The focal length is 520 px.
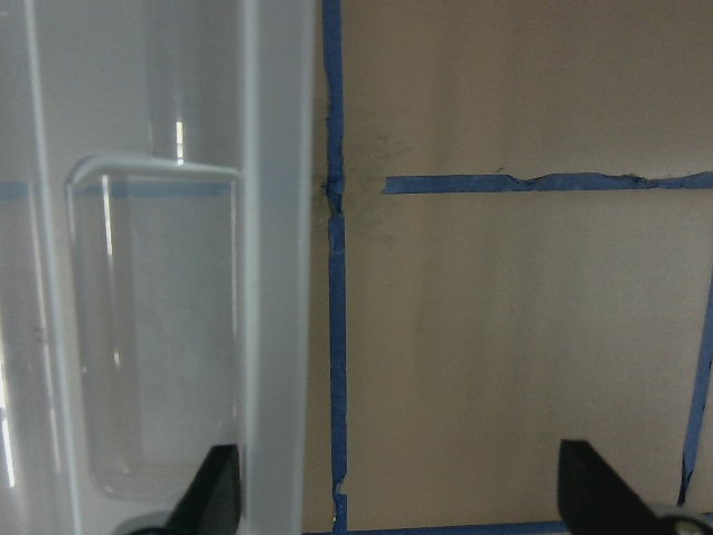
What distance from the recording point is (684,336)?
1.105 ft

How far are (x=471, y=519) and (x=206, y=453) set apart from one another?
0.619ft

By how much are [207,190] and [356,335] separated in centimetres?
12.5

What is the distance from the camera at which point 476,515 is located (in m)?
0.363

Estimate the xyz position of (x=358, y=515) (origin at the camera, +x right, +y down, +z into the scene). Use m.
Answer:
(0.002, 0.171, 0.359)

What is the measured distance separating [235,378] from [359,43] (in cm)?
21.4

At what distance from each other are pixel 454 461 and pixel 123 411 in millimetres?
220

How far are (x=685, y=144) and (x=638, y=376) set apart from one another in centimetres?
15.0

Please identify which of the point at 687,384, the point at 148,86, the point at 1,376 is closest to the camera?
the point at 148,86

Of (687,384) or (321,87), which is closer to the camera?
(321,87)

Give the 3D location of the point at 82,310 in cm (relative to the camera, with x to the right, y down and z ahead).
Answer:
(-16.6, 2.6, 31.6)

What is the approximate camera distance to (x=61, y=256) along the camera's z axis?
1.010 feet

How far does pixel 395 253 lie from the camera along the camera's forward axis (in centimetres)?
31.6

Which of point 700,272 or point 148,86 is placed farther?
point 700,272

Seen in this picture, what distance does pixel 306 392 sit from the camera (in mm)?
334

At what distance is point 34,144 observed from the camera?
29.2cm

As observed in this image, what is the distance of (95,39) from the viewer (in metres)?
0.281

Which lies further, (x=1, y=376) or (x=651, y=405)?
(x=651, y=405)

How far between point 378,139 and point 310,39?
6.5cm

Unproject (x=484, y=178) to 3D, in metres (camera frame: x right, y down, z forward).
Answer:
(0.075, -0.053, 0.307)

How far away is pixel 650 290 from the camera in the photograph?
0.328m

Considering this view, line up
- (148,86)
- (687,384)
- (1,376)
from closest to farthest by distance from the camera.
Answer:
(148,86), (1,376), (687,384)

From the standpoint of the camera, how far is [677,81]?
0.298 m
